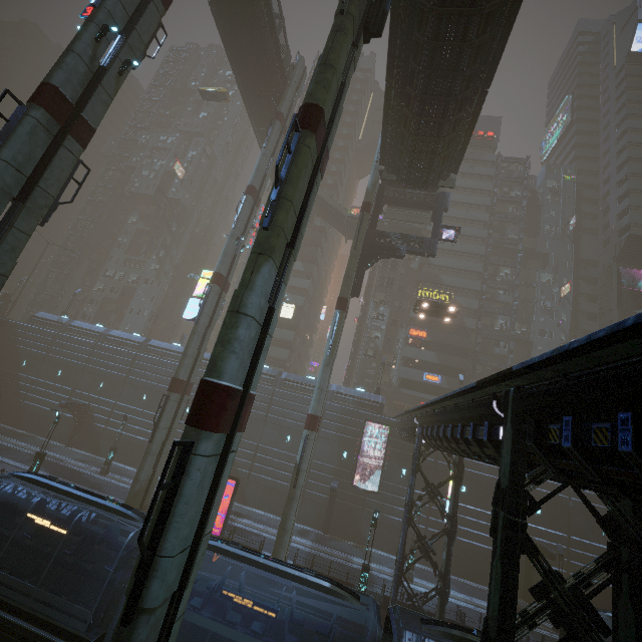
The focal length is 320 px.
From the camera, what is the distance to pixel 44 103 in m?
11.9

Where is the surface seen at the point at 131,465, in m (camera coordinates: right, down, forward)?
(-20.75, 15.90, 35.22)

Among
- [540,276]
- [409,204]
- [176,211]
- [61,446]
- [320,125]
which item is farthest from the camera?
[176,211]

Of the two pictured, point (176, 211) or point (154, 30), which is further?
point (176, 211)

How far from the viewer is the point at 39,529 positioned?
11.5m

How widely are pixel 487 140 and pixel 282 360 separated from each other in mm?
50954

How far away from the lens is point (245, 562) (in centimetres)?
1087

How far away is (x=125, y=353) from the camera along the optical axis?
39406mm

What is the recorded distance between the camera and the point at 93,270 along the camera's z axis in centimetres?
6175

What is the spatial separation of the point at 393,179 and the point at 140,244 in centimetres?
5722

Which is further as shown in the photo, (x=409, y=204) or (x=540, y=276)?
(x=540, y=276)

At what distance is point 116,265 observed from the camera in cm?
6134

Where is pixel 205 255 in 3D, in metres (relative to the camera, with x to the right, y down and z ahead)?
(-25.29, -14.34, 70.06)

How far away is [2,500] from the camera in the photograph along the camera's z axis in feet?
46.0

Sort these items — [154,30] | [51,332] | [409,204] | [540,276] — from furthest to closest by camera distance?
[540,276], [51,332], [409,204], [154,30]

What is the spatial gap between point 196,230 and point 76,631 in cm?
6441

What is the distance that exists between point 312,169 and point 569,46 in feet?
321

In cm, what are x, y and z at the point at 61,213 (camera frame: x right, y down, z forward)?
(-6074, -2526, 7519)

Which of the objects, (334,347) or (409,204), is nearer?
(334,347)

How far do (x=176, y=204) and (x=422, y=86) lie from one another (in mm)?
56196

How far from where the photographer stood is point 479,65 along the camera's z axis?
1677 cm

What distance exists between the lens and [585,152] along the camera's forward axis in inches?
2258

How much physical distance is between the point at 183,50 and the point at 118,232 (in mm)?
48495
